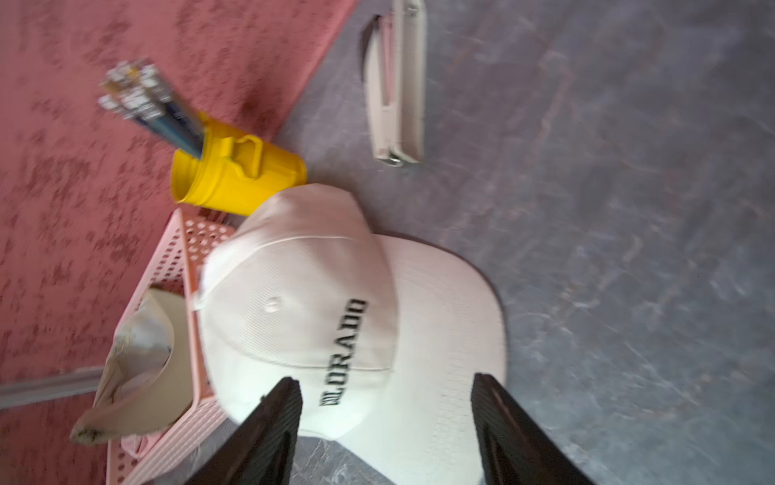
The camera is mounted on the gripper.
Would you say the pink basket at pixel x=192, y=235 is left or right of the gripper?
I'd say left.
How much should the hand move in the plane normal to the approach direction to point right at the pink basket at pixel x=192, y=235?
Shift 10.4 in to the left and 3.0 in down.
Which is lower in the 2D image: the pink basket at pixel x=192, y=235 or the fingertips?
In the 2D image, the fingertips appear lower than the pink basket at pixel x=192, y=235.
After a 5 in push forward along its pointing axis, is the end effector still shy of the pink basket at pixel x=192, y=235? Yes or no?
yes
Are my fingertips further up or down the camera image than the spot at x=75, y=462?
In the camera image, the fingertips appear further up.
